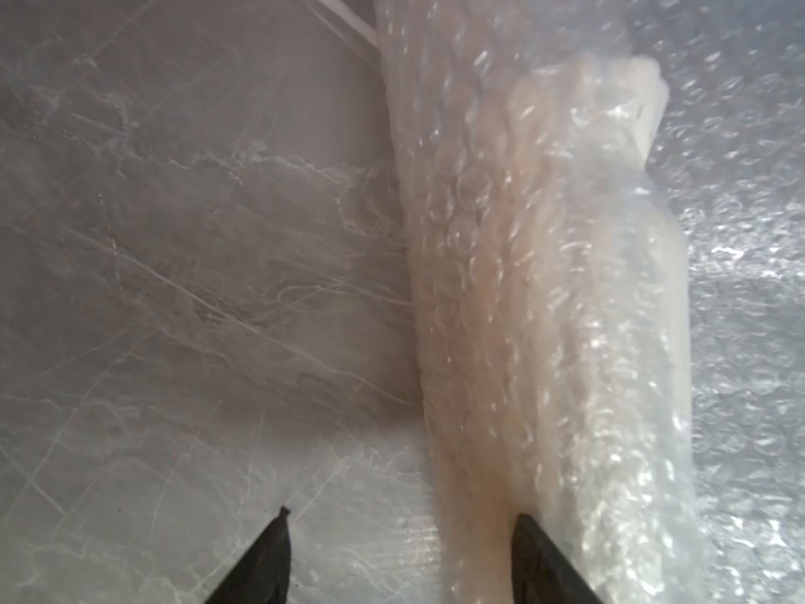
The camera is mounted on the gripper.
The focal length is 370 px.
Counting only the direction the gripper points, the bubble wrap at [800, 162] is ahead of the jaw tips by 3.5 in.
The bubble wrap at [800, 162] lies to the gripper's right.
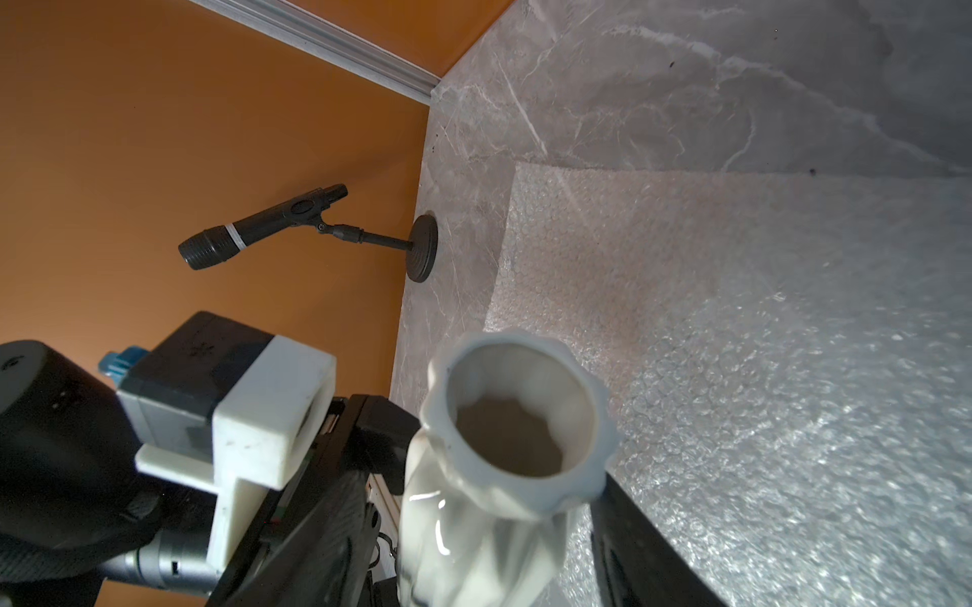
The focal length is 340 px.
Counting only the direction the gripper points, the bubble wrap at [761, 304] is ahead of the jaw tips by 3.9 in.
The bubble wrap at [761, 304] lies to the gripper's right.
